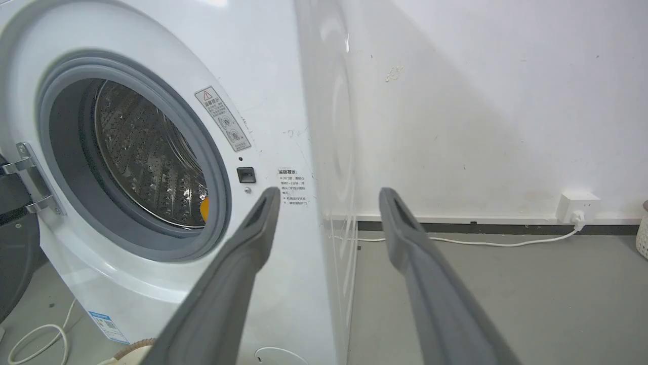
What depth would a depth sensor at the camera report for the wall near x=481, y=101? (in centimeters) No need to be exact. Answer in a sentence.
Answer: The distance from the camera to the wall near x=481, y=101 comes out to 68 cm.
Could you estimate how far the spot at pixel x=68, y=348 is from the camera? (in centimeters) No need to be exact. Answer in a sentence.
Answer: In this image, the depth of the spot at pixel x=68, y=348 is roughly 63 cm.
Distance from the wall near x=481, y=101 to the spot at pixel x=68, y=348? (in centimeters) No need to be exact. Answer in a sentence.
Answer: The actual distance between the spot at pixel x=68, y=348 and the wall near x=481, y=101 is close to 132 cm.
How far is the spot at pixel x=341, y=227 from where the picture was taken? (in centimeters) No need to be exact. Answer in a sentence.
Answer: From the viewpoint of this photo, the spot at pixel x=341, y=227 is 46 cm away.
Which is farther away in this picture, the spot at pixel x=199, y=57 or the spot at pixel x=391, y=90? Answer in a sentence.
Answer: From the camera's viewpoint, the farther of the spot at pixel x=199, y=57 and the spot at pixel x=391, y=90 is the spot at pixel x=391, y=90.
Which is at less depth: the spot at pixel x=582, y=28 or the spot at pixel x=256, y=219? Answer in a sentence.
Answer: Of the spot at pixel x=256, y=219 and the spot at pixel x=582, y=28, the one nearer the lens is the spot at pixel x=256, y=219.
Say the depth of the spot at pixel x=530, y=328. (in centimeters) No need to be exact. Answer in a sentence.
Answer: The camera sees the spot at pixel x=530, y=328 at a depth of 56 cm.
